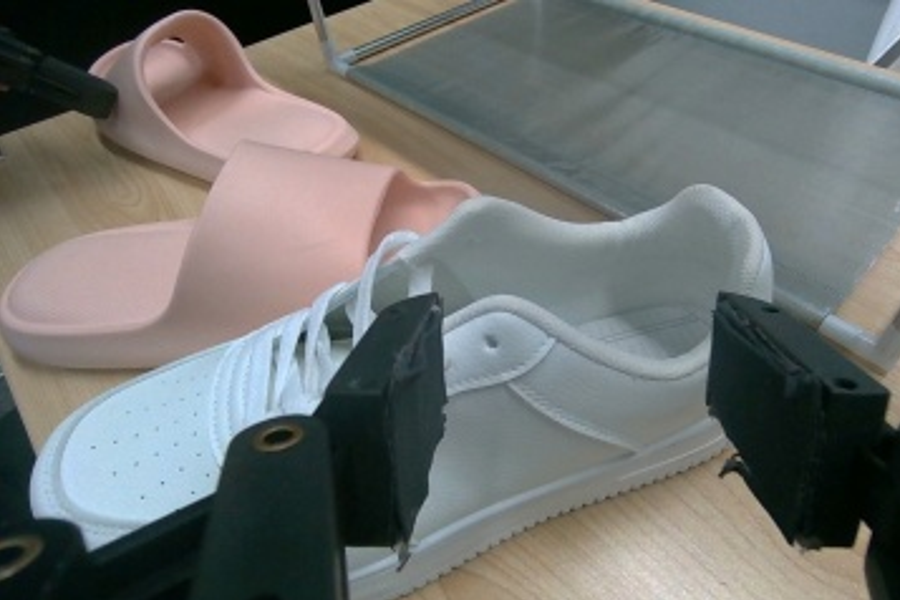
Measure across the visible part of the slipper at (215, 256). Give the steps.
True span ≈ 20.4 cm
Edges: (31, 358), (380, 166)
Span in pixels = √((380 − 31)² + (358 − 166)²) = 398 px
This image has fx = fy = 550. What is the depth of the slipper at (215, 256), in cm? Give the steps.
Distance = focal length × true span / span in pixels = 550 × 20.4 / 398 = 28.2 cm
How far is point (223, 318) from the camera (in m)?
0.252
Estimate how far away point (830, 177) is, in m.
0.348
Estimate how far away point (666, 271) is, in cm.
22.7
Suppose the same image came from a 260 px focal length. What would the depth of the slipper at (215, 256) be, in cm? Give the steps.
Distance = focal length × true span / span in pixels = 260 × 20.4 / 398 = 13.3 cm
